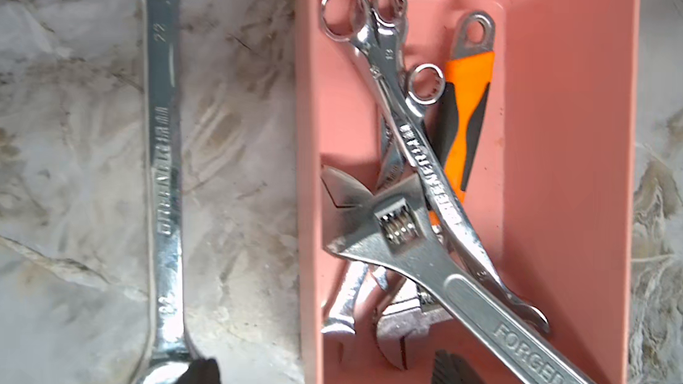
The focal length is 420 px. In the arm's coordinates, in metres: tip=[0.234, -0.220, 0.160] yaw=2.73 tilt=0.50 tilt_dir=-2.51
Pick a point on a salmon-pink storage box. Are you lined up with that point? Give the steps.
Salmon-pink storage box: at (563, 141)
Going straight down, the gripper lands at: (259, 223)
Error right in the image ≈ 0.160 m
Error up in the image ≈ 0.044 m
Image right, in the arm's axes = (cos(yaw), sin(yaw)) = (cos(2.73), sin(2.73)) = (-0.916, 0.400)
Image up, in the arm's axes = (-sin(yaw), cos(yaw)) = (-0.400, -0.916)
Move = error right × image right + error up × image up = 0.160 × (-0.916, 0.400) + 0.044 × (-0.400, -0.916) = (-0.164, 0.024) m
Goal = tip + move = (0.234, -0.220) + (-0.164, 0.024) = (0.070, -0.196) m
Length of the move = √((-0.164)² + 0.024²) = 0.166 m
Lined up (within 0.02 m)? 0.166 ≥ 0.02, so no
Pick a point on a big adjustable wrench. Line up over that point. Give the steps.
Big adjustable wrench: at (481, 300)
Going straight down, the gripper lands at: (259, 223)
Error right in the image ≈ 0.108 m
Error up in the image ≈ -0.032 m
Image right, in the arm's axes = (cos(yaw), sin(yaw)) = (cos(2.73), sin(2.73)) = (-0.916, 0.400)
Image up, in the arm's axes = (-sin(yaw), cos(yaw)) = (-0.400, -0.916)
Move = error right × image right + error up × image up = 0.108 × (-0.916, 0.400) + (-0.032) × (-0.400, -0.916) = (-0.086, 0.073) m
Goal = tip + move = (0.234, -0.220) + (-0.086, 0.073) = (0.148, -0.147) m
Length of the move = √((-0.086)² + 0.073²) = 0.113 m
Lined up already (within 0.02 m)? 0.113 ≥ 0.02, so no
